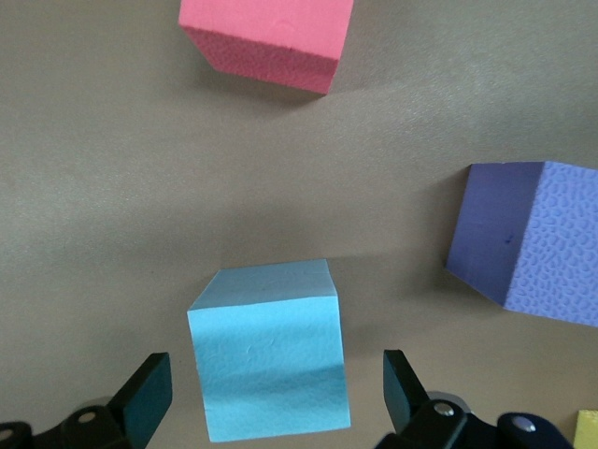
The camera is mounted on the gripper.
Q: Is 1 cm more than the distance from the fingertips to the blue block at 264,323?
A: no
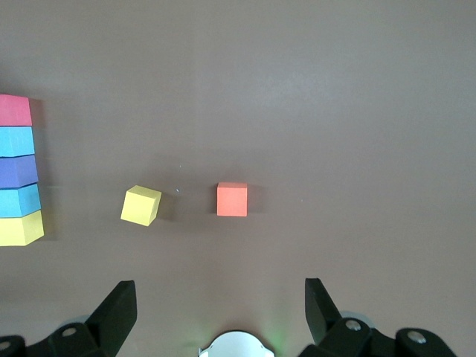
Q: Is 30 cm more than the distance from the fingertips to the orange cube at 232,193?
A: no
